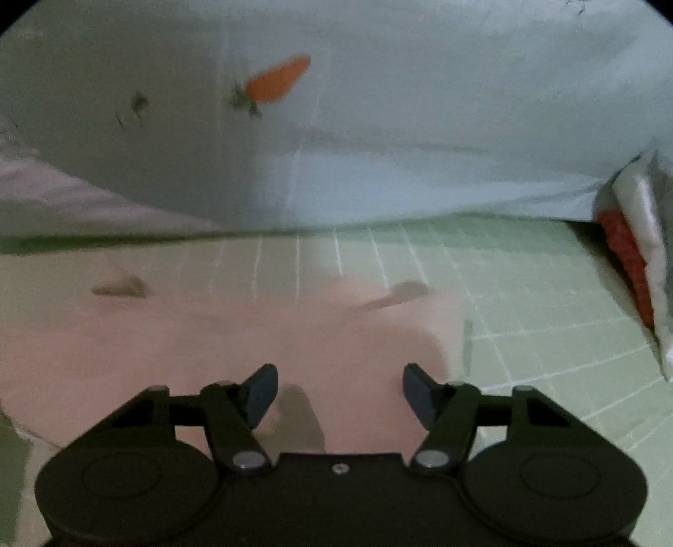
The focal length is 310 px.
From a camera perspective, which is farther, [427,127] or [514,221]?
[514,221]

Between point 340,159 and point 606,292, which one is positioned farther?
point 606,292

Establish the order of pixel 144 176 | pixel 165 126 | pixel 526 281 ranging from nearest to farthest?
pixel 165 126 → pixel 144 176 → pixel 526 281

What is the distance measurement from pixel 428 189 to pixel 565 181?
0.212 m

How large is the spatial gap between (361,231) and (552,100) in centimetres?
25.2

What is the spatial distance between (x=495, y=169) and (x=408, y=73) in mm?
158

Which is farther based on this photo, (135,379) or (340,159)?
(340,159)

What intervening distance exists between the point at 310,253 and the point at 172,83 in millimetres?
202

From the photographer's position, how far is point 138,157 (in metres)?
0.226

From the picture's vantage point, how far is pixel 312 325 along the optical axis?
0.233 m

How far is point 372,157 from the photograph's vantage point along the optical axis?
0.877 ft

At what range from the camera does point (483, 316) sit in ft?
0.834

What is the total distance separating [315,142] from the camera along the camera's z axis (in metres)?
0.246

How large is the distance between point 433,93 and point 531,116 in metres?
0.115

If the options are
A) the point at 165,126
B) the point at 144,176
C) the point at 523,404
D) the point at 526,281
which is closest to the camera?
the point at 523,404

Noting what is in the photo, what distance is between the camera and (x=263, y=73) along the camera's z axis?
0.616 feet

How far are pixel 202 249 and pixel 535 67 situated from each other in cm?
36.4

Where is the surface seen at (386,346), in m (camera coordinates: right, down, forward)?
(0.032, 0.036, 0.225)

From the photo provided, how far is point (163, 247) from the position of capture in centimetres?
29.1

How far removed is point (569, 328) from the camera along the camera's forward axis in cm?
25.0

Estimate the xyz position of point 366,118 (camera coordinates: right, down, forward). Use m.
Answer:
(0.020, -0.147, 0.231)

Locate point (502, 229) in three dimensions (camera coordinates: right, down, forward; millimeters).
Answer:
(211, -88, 371)

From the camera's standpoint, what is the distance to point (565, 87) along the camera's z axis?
0.640 feet
